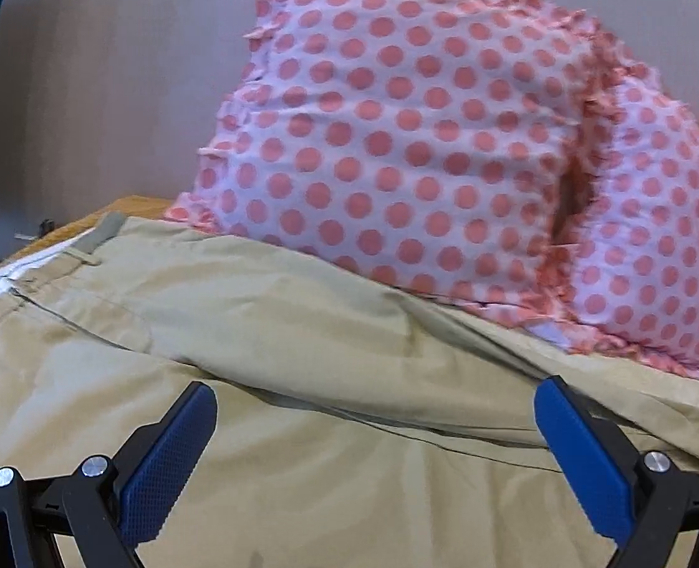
**Question:** How far is it from the point at (388,68) over to the khaki pants at (315,353)?
**Answer:** 311 millimetres

